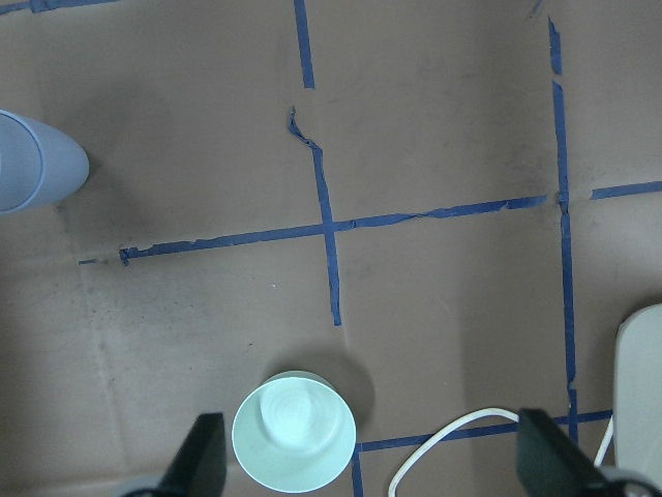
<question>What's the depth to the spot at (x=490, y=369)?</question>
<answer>About 19.7 in</answer>
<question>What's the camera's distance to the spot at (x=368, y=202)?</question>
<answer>About 18.5 in</answer>
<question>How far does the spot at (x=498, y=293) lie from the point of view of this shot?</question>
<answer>About 19.2 in</answer>
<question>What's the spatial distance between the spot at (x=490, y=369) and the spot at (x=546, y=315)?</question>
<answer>About 3.1 in</answer>
